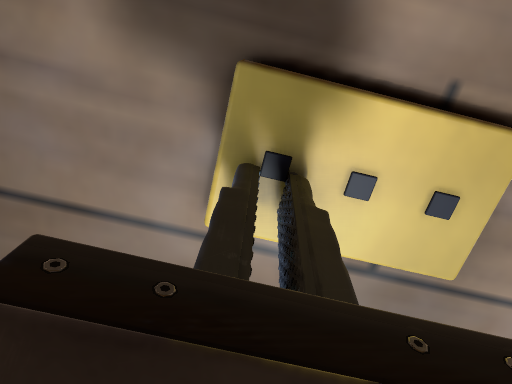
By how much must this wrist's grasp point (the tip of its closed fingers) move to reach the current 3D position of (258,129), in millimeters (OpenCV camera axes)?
(-6, -30, -12)

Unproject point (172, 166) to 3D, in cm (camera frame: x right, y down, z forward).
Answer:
(-4.7, -1.4, 19.9)

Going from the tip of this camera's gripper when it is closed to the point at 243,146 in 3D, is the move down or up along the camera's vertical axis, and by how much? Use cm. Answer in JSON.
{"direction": "up", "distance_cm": 2.2}

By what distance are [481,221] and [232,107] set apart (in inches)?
5.72

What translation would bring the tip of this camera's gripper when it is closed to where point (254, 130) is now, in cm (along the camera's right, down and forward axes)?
(-0.8, -2.9, -1.1)

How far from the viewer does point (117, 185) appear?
0.204m

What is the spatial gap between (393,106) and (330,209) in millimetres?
60

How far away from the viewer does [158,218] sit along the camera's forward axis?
212 millimetres

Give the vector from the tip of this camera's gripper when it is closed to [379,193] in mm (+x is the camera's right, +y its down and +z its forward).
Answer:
(58, 2, 0)

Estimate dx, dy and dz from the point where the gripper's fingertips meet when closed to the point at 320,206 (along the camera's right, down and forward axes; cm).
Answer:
(2.8, 0.9, 0.4)

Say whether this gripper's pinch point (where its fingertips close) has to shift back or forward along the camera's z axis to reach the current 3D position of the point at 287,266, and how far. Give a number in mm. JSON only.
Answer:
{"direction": "back", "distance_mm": 61}

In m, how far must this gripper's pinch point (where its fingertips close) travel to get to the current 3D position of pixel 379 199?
0.059

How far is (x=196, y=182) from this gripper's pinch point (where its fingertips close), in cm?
4.4

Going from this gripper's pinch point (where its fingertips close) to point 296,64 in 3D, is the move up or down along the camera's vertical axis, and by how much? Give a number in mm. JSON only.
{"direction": "up", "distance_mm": 62}

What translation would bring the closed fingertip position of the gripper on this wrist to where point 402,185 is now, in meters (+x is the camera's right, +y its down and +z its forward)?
(0.069, -0.003, -0.002)

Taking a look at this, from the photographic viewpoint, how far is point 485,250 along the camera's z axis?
215 mm

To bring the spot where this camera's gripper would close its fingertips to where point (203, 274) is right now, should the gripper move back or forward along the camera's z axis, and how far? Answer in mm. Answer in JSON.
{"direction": "back", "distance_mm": 112}

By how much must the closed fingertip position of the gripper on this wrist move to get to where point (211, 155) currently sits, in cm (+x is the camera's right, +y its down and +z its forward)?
(-3.1, -1.9, 1.0)

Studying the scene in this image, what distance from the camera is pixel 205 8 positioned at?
167 mm

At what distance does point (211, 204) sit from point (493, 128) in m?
0.145
